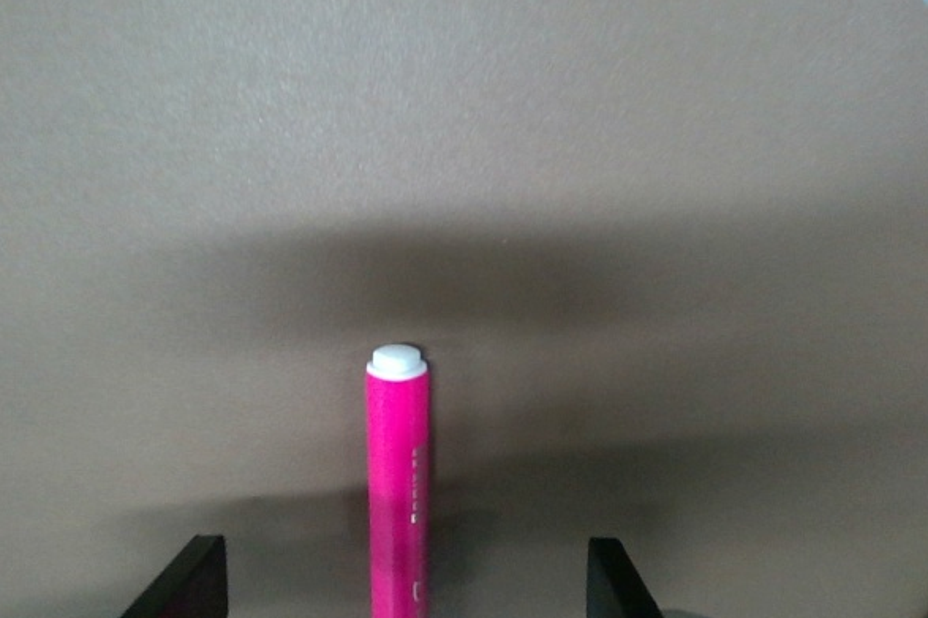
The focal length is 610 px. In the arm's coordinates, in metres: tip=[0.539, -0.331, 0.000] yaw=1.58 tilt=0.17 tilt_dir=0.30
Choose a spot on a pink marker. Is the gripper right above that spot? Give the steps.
Pink marker: pixel (396, 517)
Where the gripper would land: (409, 551)
Offset right in the picture ≈ -0.003 m
Offset up in the picture ≈ 0.014 m
Picture right, in the arm's axes = (cos(yaw), sin(yaw)) = (cos(1.58), sin(1.58)) = (-0.009, 1.000)
Picture up, in the arm's axes = (-sin(yaw), cos(yaw)) = (-1.000, -0.009)
Move = offset right × picture right + offset up × picture up = -0.003 × (-0.009, 1.000) + 0.014 × (-1.000, -0.009) = (-0.014, -0.003) m
Goal = tip + move = (0.539, -0.331) + (-0.014, -0.003) = (0.525, -0.334) m
Length of the move = √((-0.014)² + (-0.003)²) = 0.014 m
Lined up (within 0.02 m)? 0.014 < 0.02, so yes
